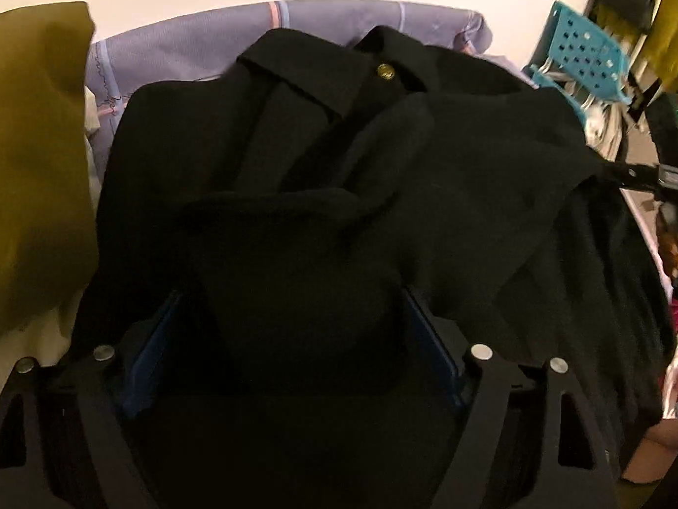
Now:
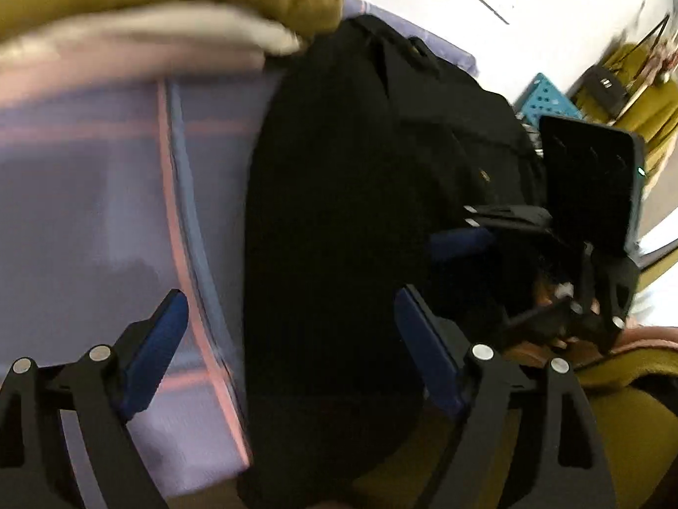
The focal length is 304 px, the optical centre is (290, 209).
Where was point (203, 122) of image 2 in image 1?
out of view
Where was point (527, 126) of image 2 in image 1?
[561, 75]
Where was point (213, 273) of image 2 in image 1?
out of view
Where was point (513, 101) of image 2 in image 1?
[534, 47]
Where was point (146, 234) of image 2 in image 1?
out of view
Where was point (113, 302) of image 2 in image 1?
out of view
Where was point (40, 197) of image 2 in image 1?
out of view
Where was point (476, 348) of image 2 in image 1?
on the gripper
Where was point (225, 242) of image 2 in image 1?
out of view
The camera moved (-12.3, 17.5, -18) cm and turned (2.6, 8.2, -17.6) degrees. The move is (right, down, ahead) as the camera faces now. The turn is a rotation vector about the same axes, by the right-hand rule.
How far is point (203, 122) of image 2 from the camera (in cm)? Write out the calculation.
Match in image 1: out of view, so can't triangulate
Depth by eye ~ 17.7 cm
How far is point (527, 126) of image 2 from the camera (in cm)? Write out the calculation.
Match in image 1: (561, 75)
Lens distortion: too large to triangulate
Depth by eye ~ 77.9 cm
